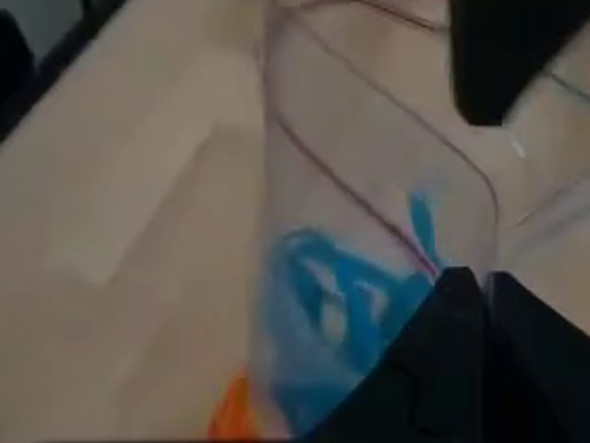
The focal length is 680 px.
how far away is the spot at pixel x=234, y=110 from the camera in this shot approximately 19.4 inches
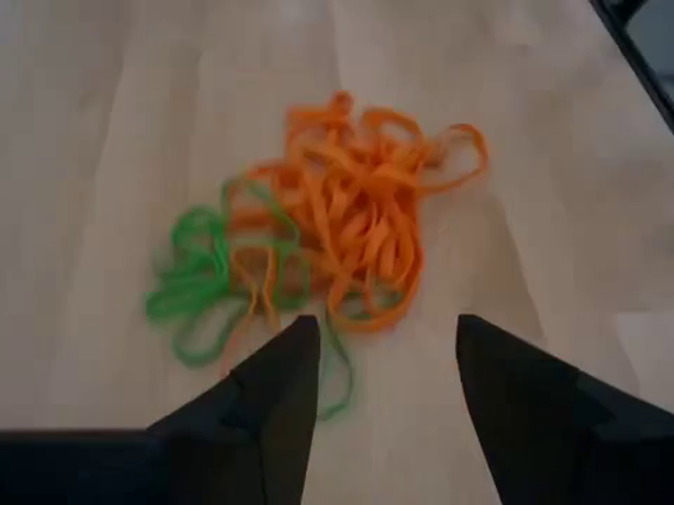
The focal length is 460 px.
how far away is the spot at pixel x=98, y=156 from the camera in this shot approximately 9.0 inches
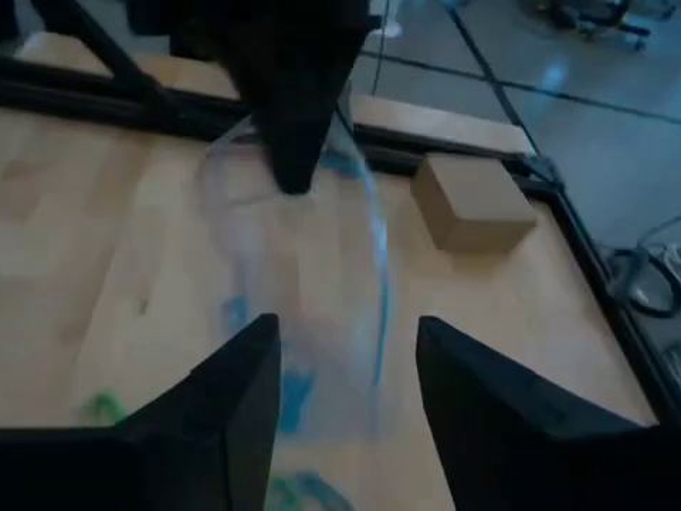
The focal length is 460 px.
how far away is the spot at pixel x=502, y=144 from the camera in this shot approximately 28.3 inches
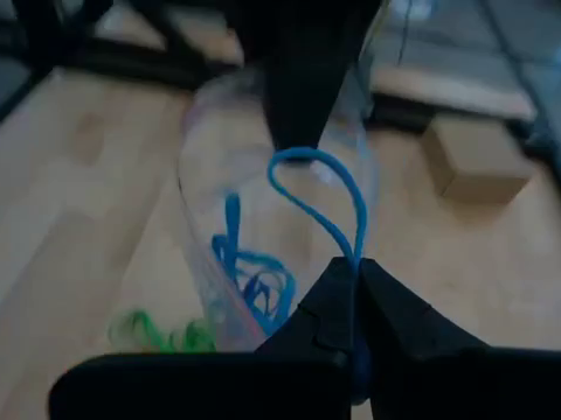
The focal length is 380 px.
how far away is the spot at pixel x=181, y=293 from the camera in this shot approximately 14.2 inches
